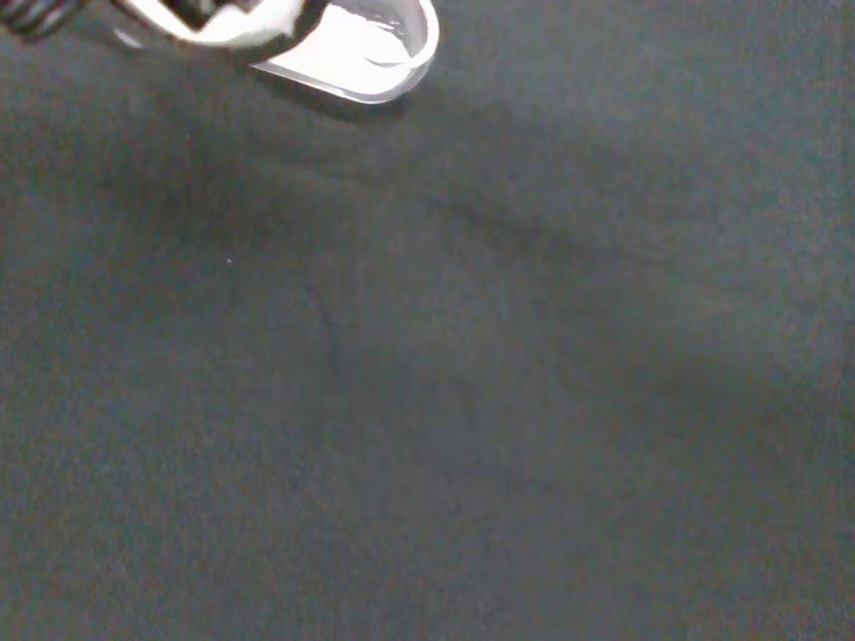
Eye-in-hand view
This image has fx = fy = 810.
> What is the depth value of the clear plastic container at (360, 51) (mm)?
approximately 212mm
